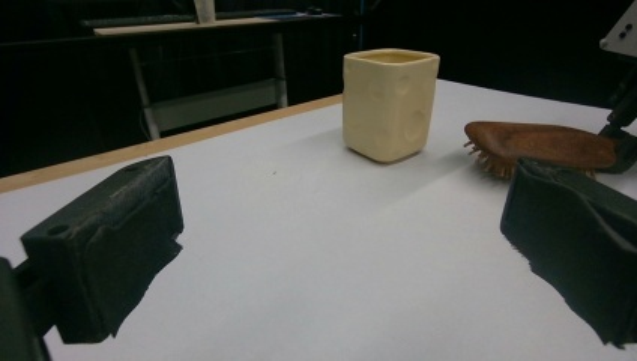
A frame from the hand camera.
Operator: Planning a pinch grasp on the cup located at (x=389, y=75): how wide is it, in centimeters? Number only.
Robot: 9.8
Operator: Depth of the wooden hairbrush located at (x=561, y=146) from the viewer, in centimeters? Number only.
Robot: 32.2
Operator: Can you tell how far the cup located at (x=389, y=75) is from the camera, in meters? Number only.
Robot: 0.316
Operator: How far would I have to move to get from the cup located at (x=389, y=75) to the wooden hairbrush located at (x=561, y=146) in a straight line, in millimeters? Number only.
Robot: 185
